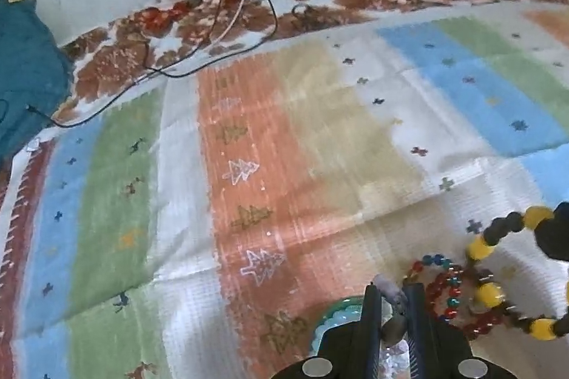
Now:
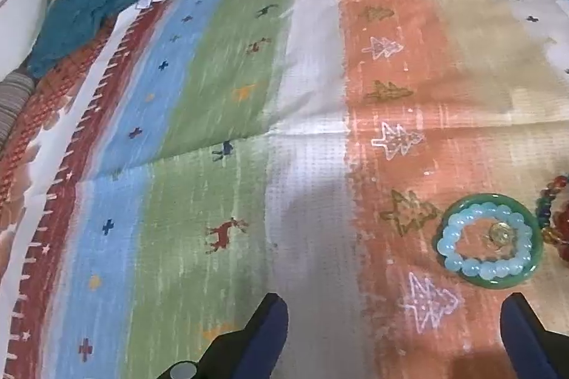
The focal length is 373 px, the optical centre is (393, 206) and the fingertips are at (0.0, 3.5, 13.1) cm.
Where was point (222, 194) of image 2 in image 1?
[130, 345]
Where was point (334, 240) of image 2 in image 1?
[226, 370]
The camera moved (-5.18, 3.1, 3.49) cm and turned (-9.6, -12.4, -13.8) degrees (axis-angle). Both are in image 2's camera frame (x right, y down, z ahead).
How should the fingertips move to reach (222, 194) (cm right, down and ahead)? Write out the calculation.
Same point in image 1: (130, 345)
Lens distortion: too large to triangulate
Depth ~ 27.4 cm
Right of the camera ~ -13.6 cm
Down from the camera ~ -1.0 cm
Offset = (right, down, depth) - fingertips = (-13.6, -1.0, 27.4) - (0.0, 3.5, 13.1) = (-13.6, -4.5, 14.3) cm
If I closed now, would that point be between the fingertips? no
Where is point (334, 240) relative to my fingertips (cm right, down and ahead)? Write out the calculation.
Same point in image 1: (226, 370)
Lens distortion: too large to triangulate
Depth ~ 25.1 cm
Right of the camera = (x - centre x) * depth / focal length = (334 - 393) * 25.1 / 373 = -4.0 cm
Down from the camera = (y - centre y) * depth / focal length = (240 - 206) * 25.1 / 373 = 2.3 cm
Offset = (right, down, depth) - fingertips = (-4.0, 2.3, 25.1) - (0.0, 3.5, 13.1) = (-4.0, -1.2, 12.0) cm
If I closed now, would that point be between the fingertips? no
